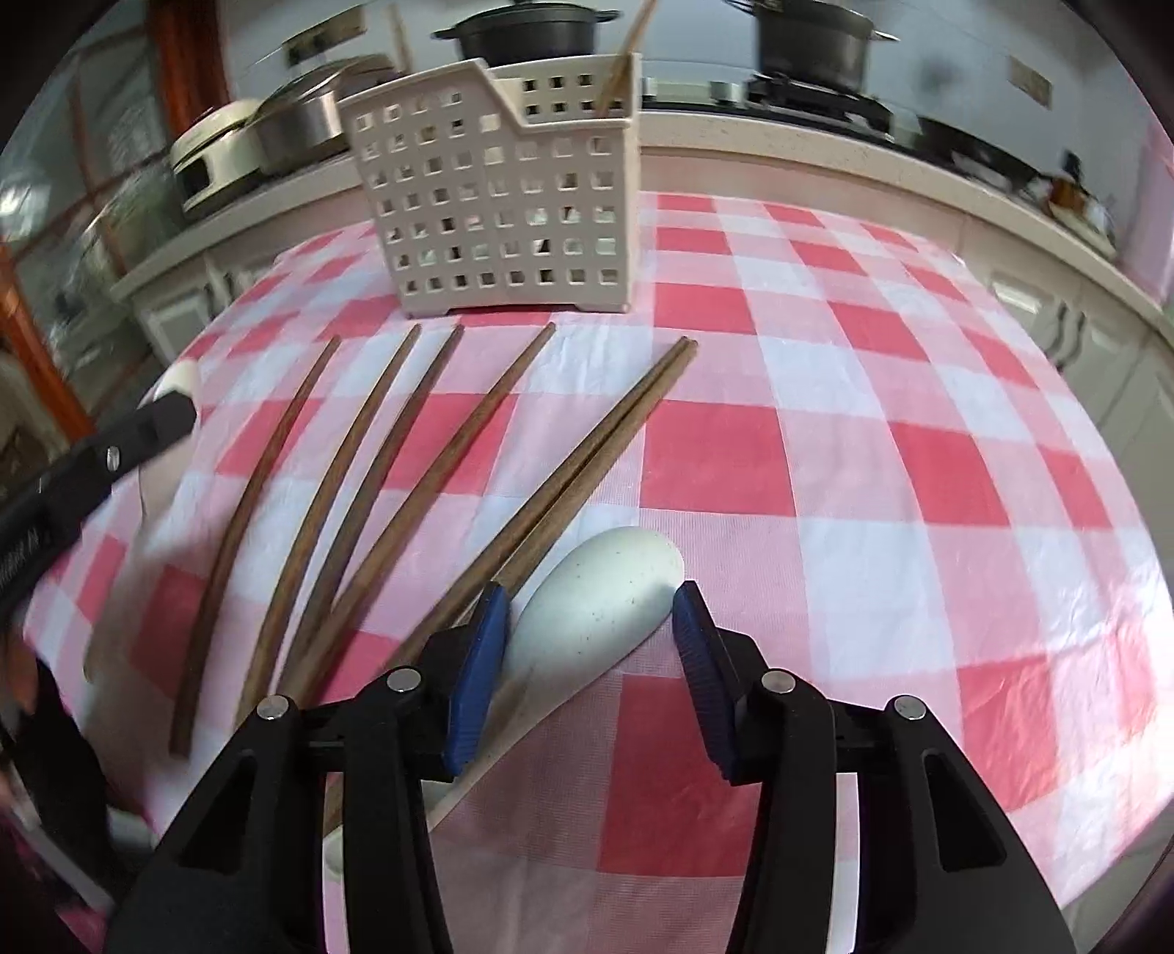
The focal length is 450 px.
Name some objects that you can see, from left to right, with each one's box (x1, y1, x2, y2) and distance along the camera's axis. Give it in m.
brown wooden chopstick: [282, 324, 555, 704]; 0.117 m
brown wooden chopstick: [323, 338, 698, 834]; 0.185 m
white plastic basket: [340, 56, 640, 316]; 0.184 m

